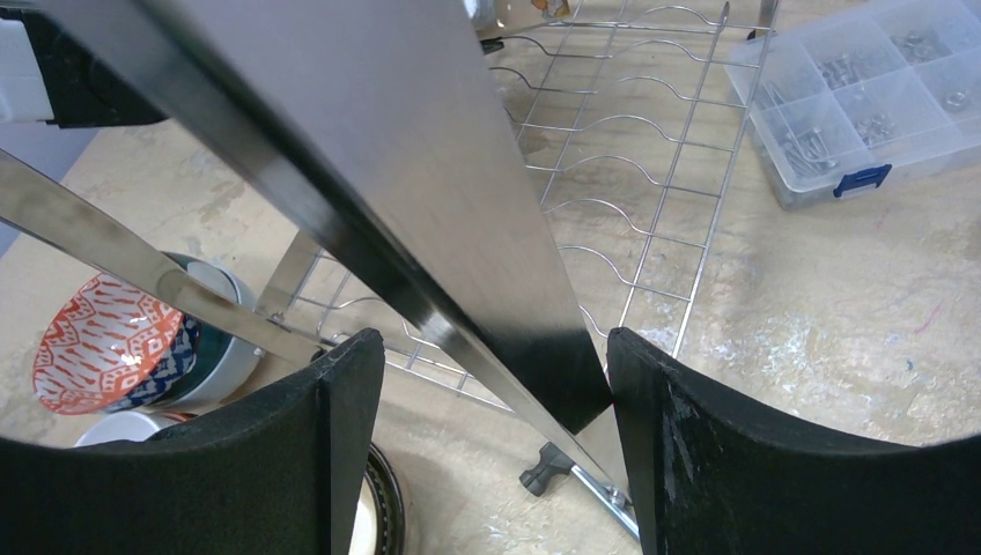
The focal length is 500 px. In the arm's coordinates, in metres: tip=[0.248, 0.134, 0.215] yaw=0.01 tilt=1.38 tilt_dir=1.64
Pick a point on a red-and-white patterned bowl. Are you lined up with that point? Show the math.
Red-and-white patterned bowl: pixel (113, 328)
Spot straight below the gripper: (595, 450)
Error right in the picture ≈ -0.343 m
Error up in the picture ≈ 0.090 m
Picture right, in the arm's axes = (cos(yaw), sin(yaw)) = (cos(0.01), sin(0.01)) = (1.000, 0.010)
Picture up, in the arm's axes = (-sin(yaw), cos(yaw)) = (-0.010, 1.000)
Move = error right · picture right + error up · picture up = -0.343 · (1.000, 0.010) + 0.090 · (-0.010, 1.000) = (-0.344, 0.087) m
New position = tip + move = (0.248, 0.134) + (-0.344, 0.087) = (-0.096, 0.221) m
Distance to move = √((-0.344)² + 0.087²) = 0.355 m
Lined up (within 0.02 m)? 0.355 ≥ 0.02, so no
